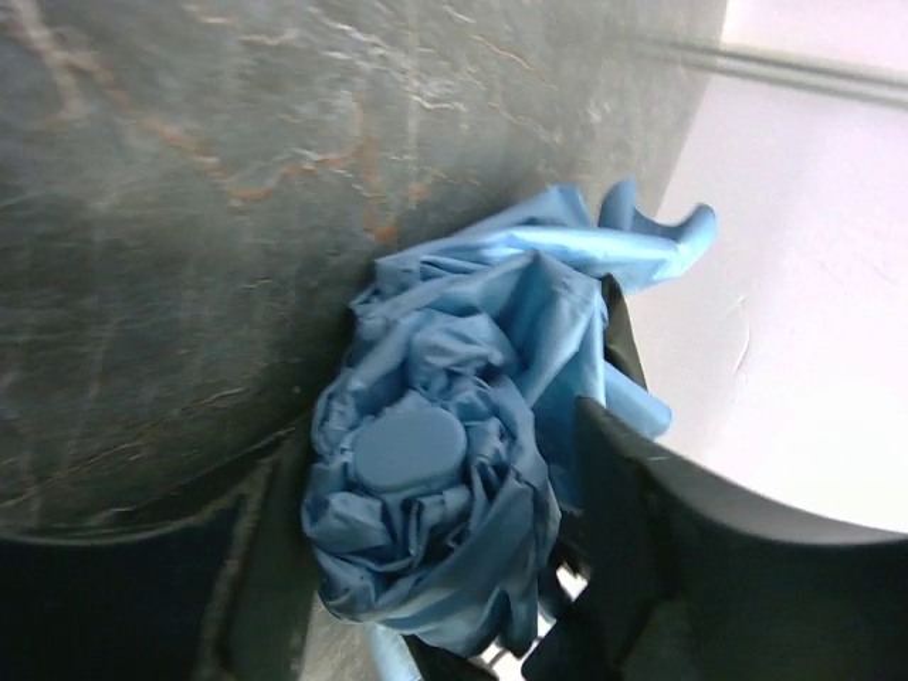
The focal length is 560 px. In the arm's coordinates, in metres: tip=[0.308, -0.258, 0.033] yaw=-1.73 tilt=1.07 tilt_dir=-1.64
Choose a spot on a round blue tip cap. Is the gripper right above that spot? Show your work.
Round blue tip cap: pixel (412, 453)
Where the gripper would land: (361, 374)
Offset right in the image ≈ -0.027 m, after correcting for the viewing angle (in raw pixels, the point is right of the landing spot)
Offset up in the image ≈ 0.020 m, after correcting for the viewing angle (in raw pixels, the point is below the landing spot)
Image right, in the arm's axes = (cos(yaw), sin(yaw)) = (cos(-1.73), sin(-1.73)) = (-0.159, -0.987)
Image up, in the arm's axes = (-sin(yaw), cos(yaw)) = (0.987, -0.159)
Move = offset right * image right + offset up * image up = -0.027 * (-0.159, -0.987) + 0.020 * (0.987, -0.159) = (0.024, 0.023) m
New position = tip + move = (0.308, -0.258) + (0.024, 0.023) = (0.332, -0.235) m
Length of the move = sqrt(0.024^2 + 0.023^2) = 0.033 m
Lined up (within 0.02 m)? 0.033 >= 0.02, so no
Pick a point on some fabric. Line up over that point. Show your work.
Fabric: pixel (484, 319)
Where the gripper would land: (361, 374)
Offset right in the image ≈ 0.014 m
Offset up in the image ≈ 0.024 m
Image right, in the arm's axes = (cos(yaw), sin(yaw)) = (cos(-1.73), sin(-1.73)) = (-0.159, -0.987)
Image up, in the arm's axes = (-sin(yaw), cos(yaw)) = (0.987, -0.159)
Move = offset right * image right + offset up * image up = 0.014 * (-0.159, -0.987) + 0.024 * (0.987, -0.159) = (0.021, -0.018) m
New position = tip + move = (0.308, -0.258) + (0.021, -0.018) = (0.329, -0.276) m
Length of the move = sqrt(0.021^2 + (-0.018)^2) = 0.028 m
Lined up to begin with (within 0.02 m)? 0.028 >= 0.02, so no
